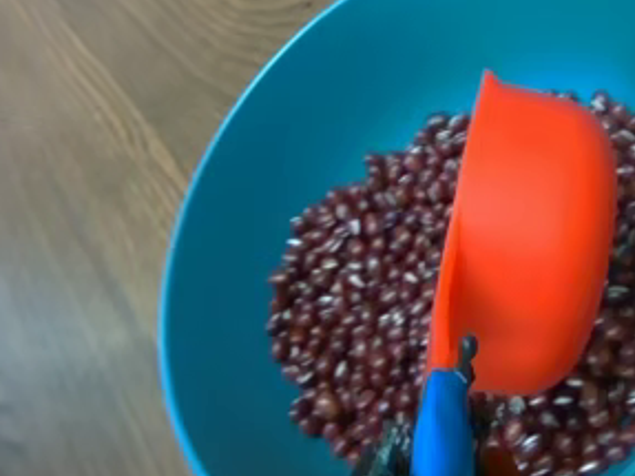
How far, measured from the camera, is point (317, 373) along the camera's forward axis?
227 millimetres

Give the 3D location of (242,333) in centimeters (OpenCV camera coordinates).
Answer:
(-2.2, 2.9, 23.1)

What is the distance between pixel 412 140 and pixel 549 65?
58 mm

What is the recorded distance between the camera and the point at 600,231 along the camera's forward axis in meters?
0.115

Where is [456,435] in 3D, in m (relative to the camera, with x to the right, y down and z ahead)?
(0.015, 0.022, 0.078)

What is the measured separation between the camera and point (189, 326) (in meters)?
0.221

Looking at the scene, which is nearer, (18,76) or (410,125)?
(410,125)

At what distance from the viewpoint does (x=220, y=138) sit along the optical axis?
0.773ft

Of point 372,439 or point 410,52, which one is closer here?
point 372,439

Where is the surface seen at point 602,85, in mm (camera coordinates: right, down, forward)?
(88, -47, 209)

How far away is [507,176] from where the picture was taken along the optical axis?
113 mm

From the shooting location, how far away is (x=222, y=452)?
195mm

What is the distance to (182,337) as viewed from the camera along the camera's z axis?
0.218m

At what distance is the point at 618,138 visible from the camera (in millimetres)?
201

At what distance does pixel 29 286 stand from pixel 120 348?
0.354ft

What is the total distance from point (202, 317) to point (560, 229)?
0.448 ft

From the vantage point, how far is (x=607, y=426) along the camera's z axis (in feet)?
0.579

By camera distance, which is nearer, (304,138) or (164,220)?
(304,138)

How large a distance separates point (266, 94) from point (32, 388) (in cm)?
26.8

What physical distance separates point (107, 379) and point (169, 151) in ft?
0.432

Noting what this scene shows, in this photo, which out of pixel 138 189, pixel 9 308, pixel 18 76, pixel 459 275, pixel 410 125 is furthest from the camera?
pixel 18 76

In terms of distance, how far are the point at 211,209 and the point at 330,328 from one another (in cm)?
5.3

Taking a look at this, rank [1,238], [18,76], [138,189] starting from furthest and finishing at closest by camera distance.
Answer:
[18,76]
[1,238]
[138,189]
